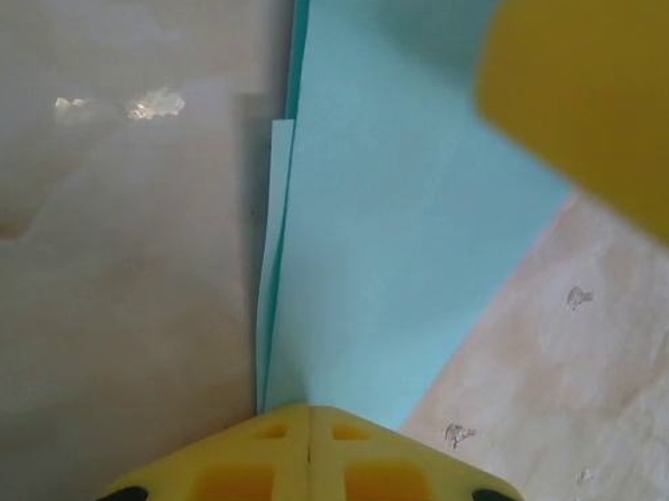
Need to know how much deeper the spot at pixel column 582, row 299 is than the spot at pixel column 208, row 163. Answer in metres. Leave out the unit.
0.077
how far away is the spot at pixel column 213, row 474 from the camera in this shot
Answer in metres. Leave out the unit.
0.070
In the actual world, the spot at pixel column 369, row 441 is how far from the spot at pixel column 213, row 474, in metres? Leave out the unit.
0.023
Is the gap between the camera and the spot at pixel column 570, row 453 smaller than 0.4 m? Return a boolean.
True
depth of the spot at pixel column 369, row 441
Answer in metres. Leave out the unit.
0.077
